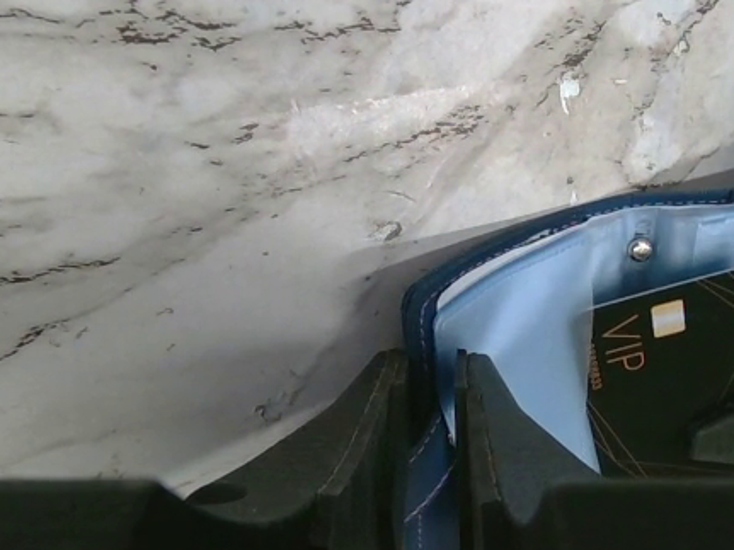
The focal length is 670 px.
Along the gripper's pointing direction, how far is the fingertip plane from the dark card? Report lengths in m. 0.022 m.
Along the gripper's pointing direction, how far is the fingertip plane from the card holder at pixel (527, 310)? Report lengths in m. 0.017 m.
So if I just push forward from here, do I pass within 0.047 m of the card holder? Yes.
teleop check: sideways distance from claw to the dark card? Report lengths in m. Right 0.068 m.
